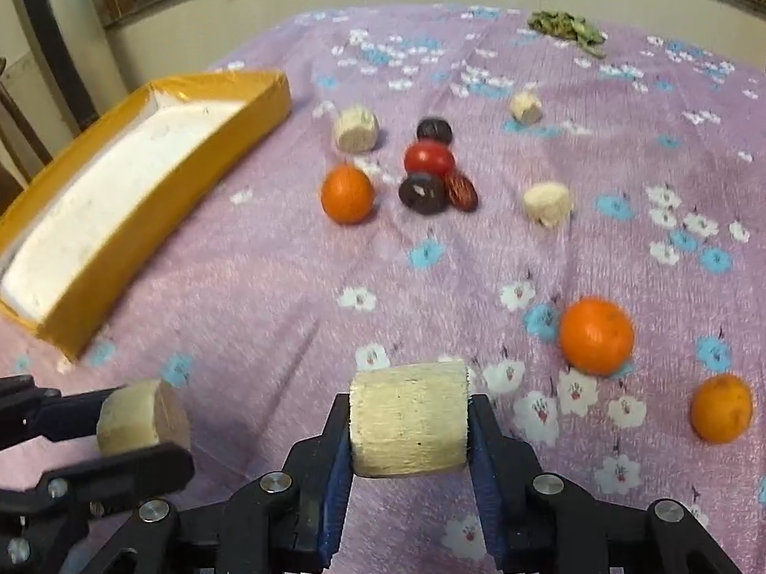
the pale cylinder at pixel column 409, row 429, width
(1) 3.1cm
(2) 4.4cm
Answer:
1
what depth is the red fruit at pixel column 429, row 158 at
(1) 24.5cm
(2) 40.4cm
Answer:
1
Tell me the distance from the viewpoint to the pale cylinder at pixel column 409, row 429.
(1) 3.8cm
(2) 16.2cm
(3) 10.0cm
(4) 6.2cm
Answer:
3
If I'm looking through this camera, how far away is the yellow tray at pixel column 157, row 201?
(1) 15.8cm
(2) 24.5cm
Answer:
2
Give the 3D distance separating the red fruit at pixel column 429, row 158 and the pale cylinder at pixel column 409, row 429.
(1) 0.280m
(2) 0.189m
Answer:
2
